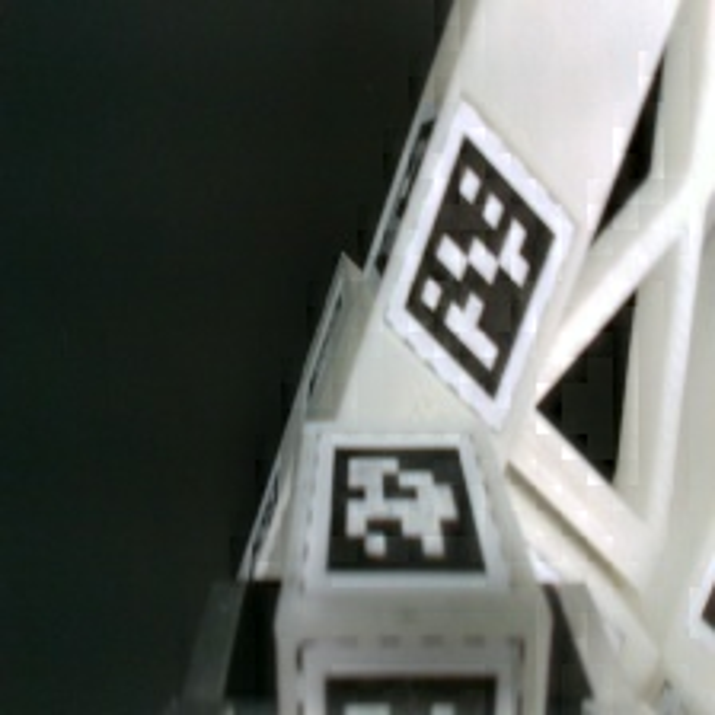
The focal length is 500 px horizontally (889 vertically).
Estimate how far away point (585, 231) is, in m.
0.119
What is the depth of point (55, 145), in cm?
17.7
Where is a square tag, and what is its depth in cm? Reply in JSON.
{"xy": [477, 276], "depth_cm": 11.7}
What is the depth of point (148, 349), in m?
0.188
